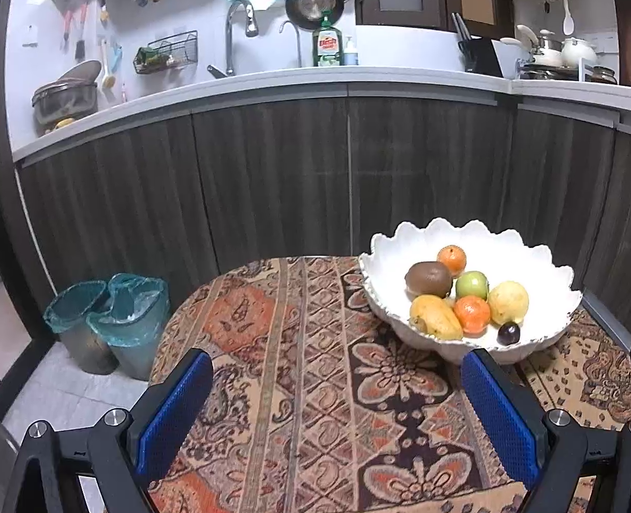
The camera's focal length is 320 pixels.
Query: i need the depth for the white scalloped bowl located at (542, 267)
(in inches)
Result: 14.3 in
Query: Which one is more distant from the lens: the patterned cloth located at (319, 376) or the white counter located at (288, 82)?
Result: the white counter
Query: I need to know if the point at (385, 42) is closer than 80 in to the camera.
Result: yes
Query: From this vantage point, how far off is the point at (431, 237), in inches?
Result: 18.5 in
Query: How much distance lies between the white counter located at (288, 82) and the white scalloped bowl located at (542, 267), point to point, in inches?
Result: 25.4 in
Query: Camera-to-point at (299, 200) range, in inches?
Result: 32.4 in
Query: Is the point at (180, 56) or the point at (317, 86) the nearer one?
Result: the point at (317, 86)
